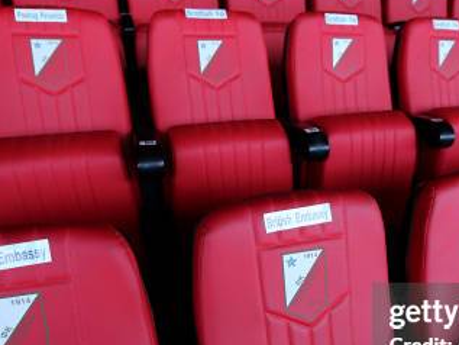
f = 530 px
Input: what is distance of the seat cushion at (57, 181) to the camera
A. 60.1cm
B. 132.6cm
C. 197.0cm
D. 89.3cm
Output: B.
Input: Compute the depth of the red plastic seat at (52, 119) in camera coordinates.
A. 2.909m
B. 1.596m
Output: B.
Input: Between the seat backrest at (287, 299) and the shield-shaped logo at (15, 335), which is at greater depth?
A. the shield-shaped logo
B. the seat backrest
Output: B.
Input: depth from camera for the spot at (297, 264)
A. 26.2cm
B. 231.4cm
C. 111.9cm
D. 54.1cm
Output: C.
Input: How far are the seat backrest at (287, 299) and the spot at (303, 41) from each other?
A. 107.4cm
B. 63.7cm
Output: A.
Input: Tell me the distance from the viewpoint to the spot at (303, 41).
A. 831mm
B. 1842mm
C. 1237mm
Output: B.
